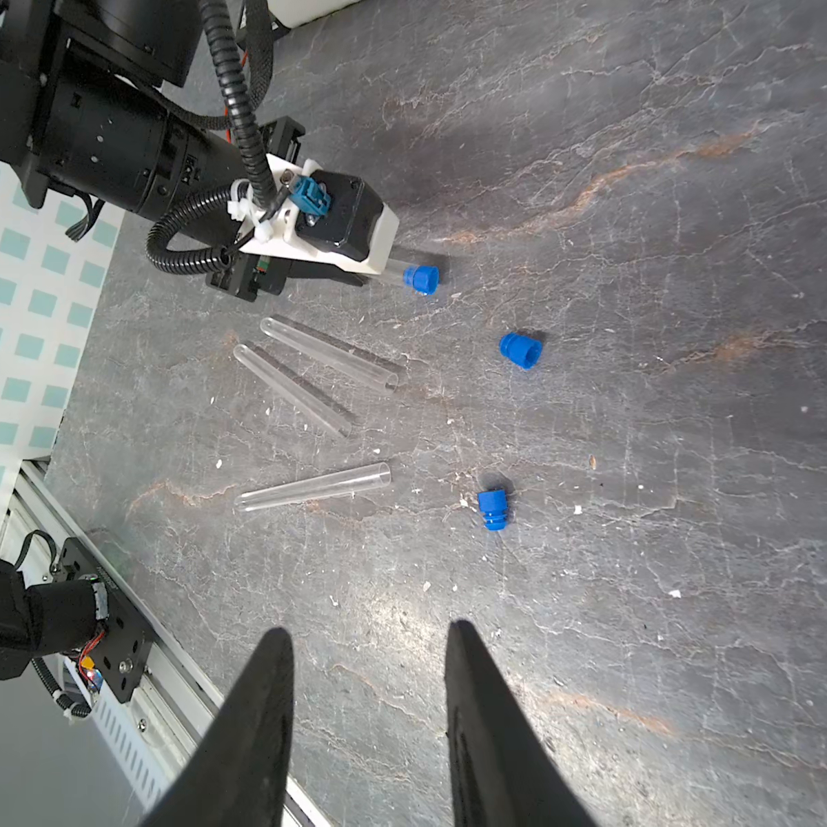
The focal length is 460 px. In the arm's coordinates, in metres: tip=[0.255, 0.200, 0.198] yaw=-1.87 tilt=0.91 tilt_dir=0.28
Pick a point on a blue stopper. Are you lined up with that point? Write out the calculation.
Blue stopper: at (522, 349)
Where the gripper would land, going straight down: (566, 586)
Gap right in the image ≈ -0.009 m
Gap up in the image ≈ 0.120 m
Image right, in the arm's axes = (cos(yaw), sin(yaw)) = (cos(-1.87), sin(-1.87)) = (-0.295, -0.956)
Image up, in the arm's axes = (-sin(yaw), cos(yaw)) = (0.956, -0.295)
Move = gap right × image right + gap up × image up = -0.009 × (-0.295, -0.956) + 0.120 × (0.956, -0.295) = (0.117, -0.027) m
New position = tip + move = (0.255, 0.200) + (0.117, -0.027) = (0.372, 0.173) m
Length of the move = √(0.117² + (-0.027)²) = 0.120 m
Lined up (within 0.02 m)? 0.120 ≥ 0.02, so no
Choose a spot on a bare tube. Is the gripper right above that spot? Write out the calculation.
Bare tube: at (366, 371)
Where the gripper would land, going straight down: (566, 586)
Gap right in the image ≈ -0.123 m
Gap up in the image ≈ 0.130 m
Image right, in the arm's axes = (cos(yaw), sin(yaw)) = (cos(-1.87), sin(-1.87)) = (-0.295, -0.956)
Image up, in the arm's axes = (-sin(yaw), cos(yaw)) = (0.956, -0.295)
Move = gap right × image right + gap up × image up = -0.123 × (-0.295, -0.956) + 0.130 × (0.956, -0.295) = (0.161, 0.079) m
New position = tip + move = (0.255, 0.200) + (0.161, 0.079) = (0.416, 0.279) m
Length of the move = √(0.161² + 0.079²) = 0.179 m
Lined up (within 0.02 m)? 0.179 ≥ 0.02, so no
